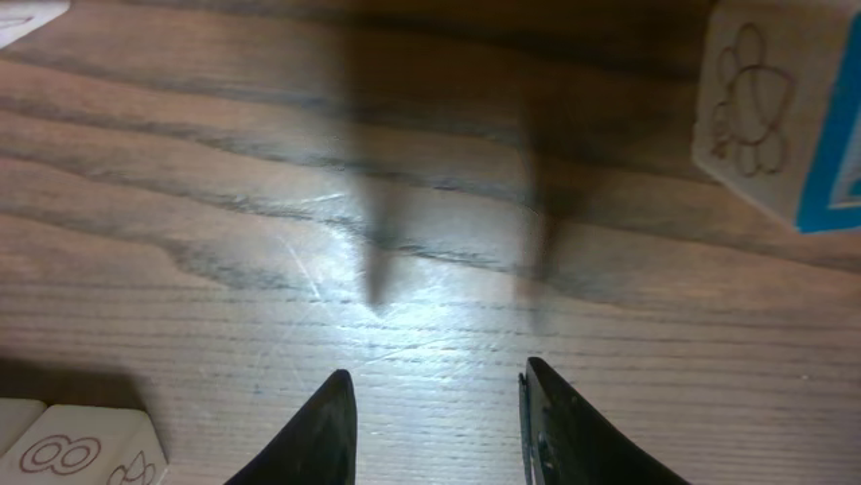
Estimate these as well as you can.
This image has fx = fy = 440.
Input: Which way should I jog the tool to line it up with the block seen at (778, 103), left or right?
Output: right
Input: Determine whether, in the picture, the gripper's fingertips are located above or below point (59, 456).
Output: above
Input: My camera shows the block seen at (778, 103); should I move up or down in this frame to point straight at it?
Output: up
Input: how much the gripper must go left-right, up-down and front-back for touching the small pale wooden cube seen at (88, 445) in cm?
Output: left by 9.8 cm / down by 3.4 cm / forward by 1.6 cm
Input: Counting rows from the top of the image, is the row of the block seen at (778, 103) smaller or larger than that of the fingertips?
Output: smaller
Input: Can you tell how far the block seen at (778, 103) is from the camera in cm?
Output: 6.2 cm
